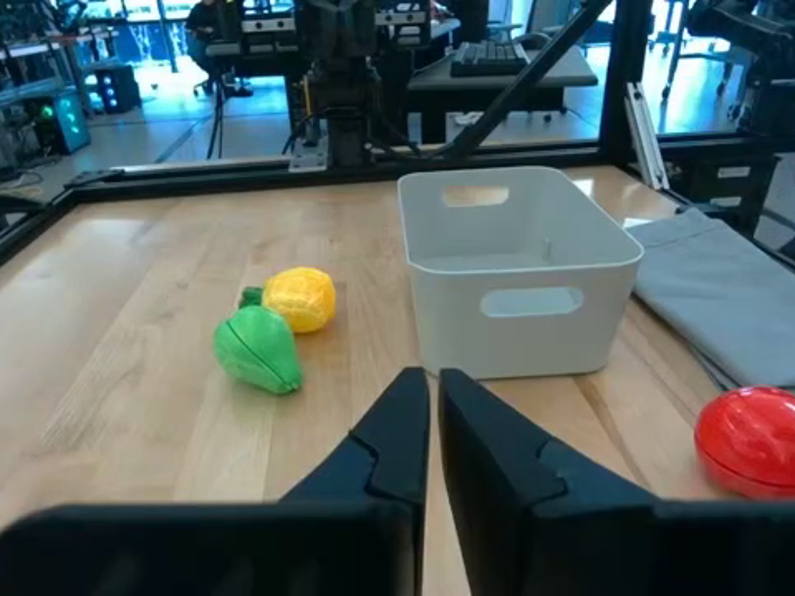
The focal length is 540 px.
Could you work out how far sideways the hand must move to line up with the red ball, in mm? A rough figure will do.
right 159

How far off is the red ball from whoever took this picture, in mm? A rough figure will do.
239

